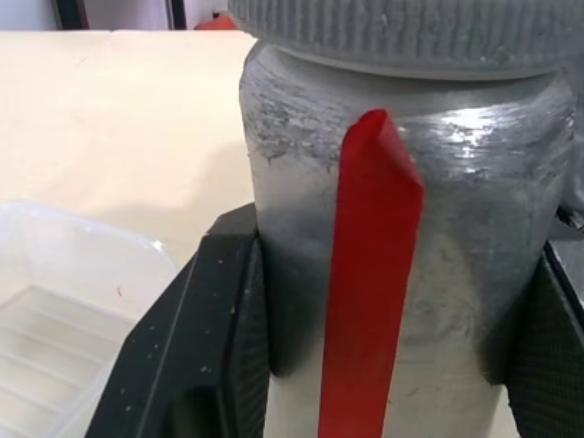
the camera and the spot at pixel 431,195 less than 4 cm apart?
No
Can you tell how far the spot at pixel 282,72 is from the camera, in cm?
~7 cm
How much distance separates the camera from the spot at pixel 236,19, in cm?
~7 cm
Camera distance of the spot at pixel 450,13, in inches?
~2 in
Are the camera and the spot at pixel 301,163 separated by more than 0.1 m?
No
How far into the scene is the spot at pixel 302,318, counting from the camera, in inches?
~3 in
